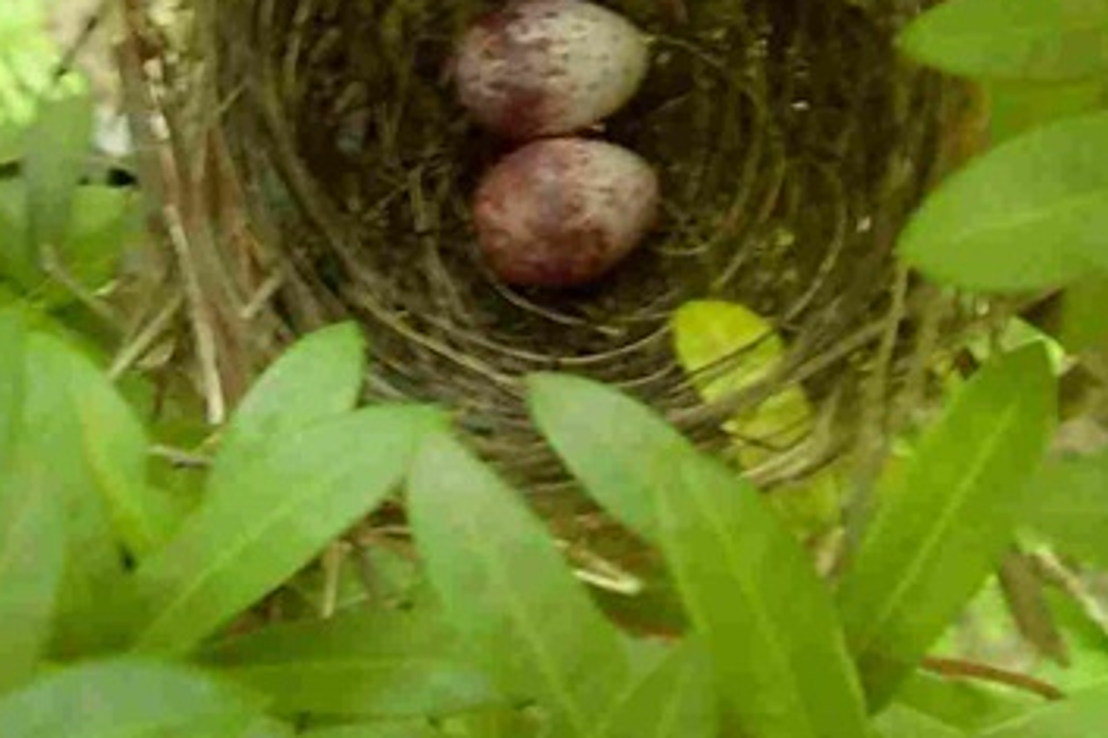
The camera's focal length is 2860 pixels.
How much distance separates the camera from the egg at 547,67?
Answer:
About 30.1 cm.
